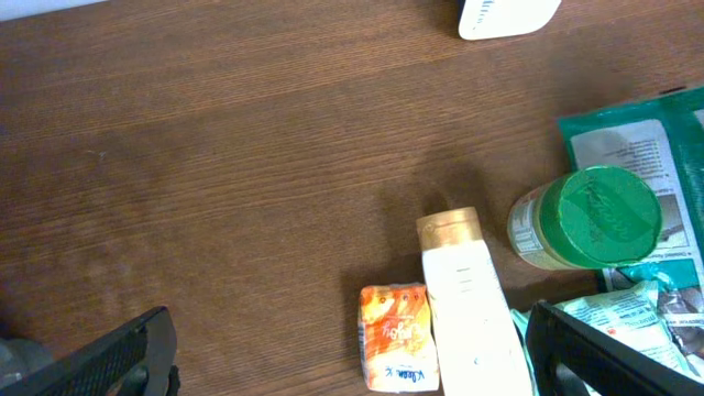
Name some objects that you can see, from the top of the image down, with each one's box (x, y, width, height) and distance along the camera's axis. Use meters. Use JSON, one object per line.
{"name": "jar with green lid", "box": [508, 166, 154, 104], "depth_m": 0.227}
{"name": "white bottle", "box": [417, 208, 115, 188], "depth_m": 0.252}
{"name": "teal and white packet", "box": [510, 282, 191, 114], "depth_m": 0.259}
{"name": "orange snack packet", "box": [358, 284, 81, 109], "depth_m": 0.262}

